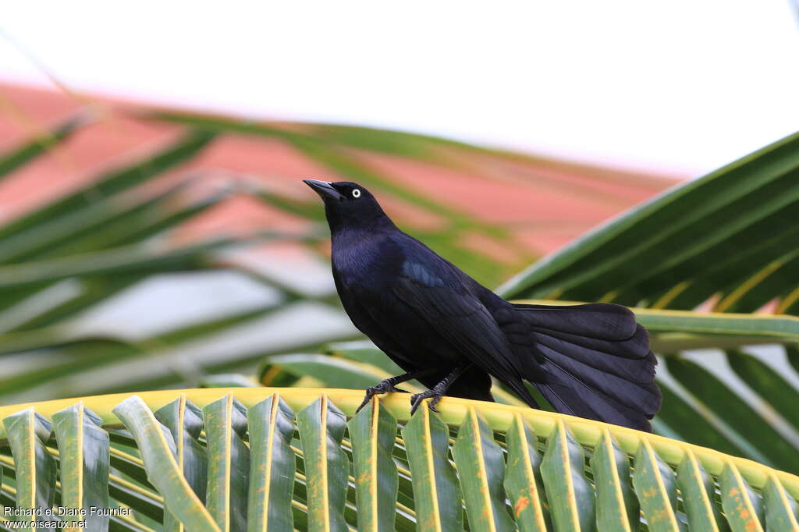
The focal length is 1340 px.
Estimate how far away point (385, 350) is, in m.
0.89
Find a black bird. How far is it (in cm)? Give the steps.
Pixel: (479, 325)
Edge pixels: (307, 184), (659, 406)
Span in pixels = sqrt((659 - 307)^2 + (406 - 184)^2) = 416 px
Physical span: about 26.0 cm
Distance = focal length * physical span / span in pixels = 1340 * 26.0 / 416 = 83.8 cm
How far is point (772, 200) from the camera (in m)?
0.79
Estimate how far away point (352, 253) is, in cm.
86.9
